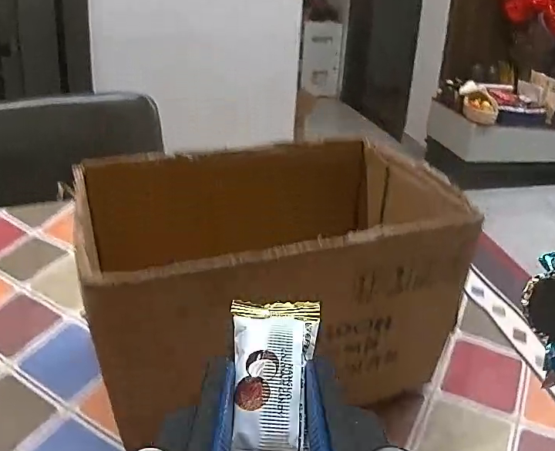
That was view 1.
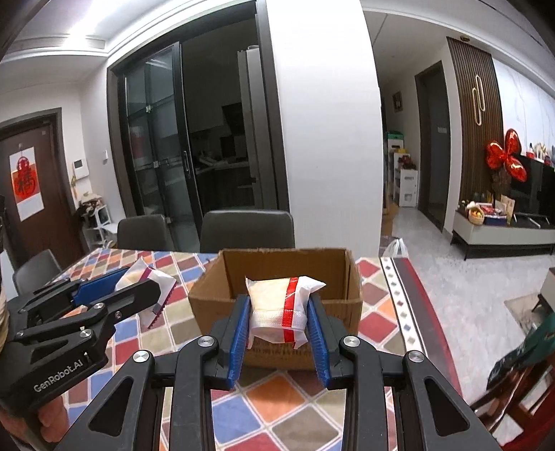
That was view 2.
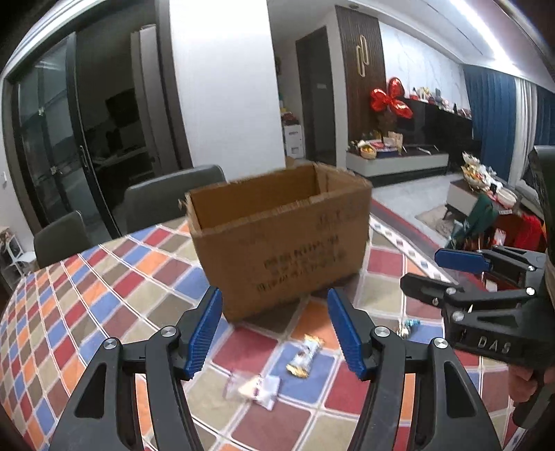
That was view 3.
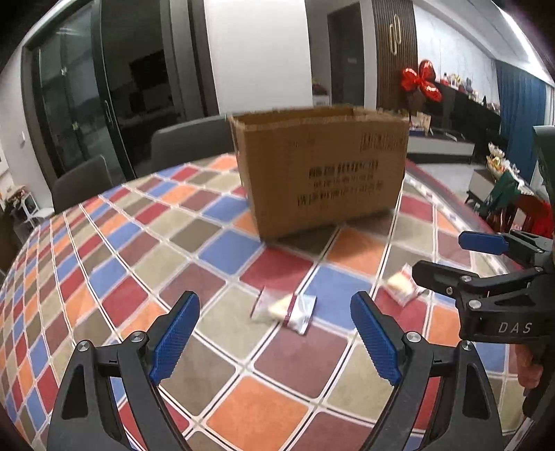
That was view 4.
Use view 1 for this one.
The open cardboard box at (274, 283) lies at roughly 0.23 m from the camera.
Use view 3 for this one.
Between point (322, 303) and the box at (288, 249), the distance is 0.11 m.
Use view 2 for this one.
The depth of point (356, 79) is 1.01 m.
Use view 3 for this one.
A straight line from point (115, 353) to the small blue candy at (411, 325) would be 0.31 m long.
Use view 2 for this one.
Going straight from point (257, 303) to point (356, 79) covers 1.34 m.
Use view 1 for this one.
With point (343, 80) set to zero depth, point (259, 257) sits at -3.26 m.
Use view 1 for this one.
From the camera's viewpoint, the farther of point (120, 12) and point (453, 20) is point (453, 20).
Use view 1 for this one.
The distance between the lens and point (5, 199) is 0.59 m.
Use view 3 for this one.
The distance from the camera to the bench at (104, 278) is 0.38 m.
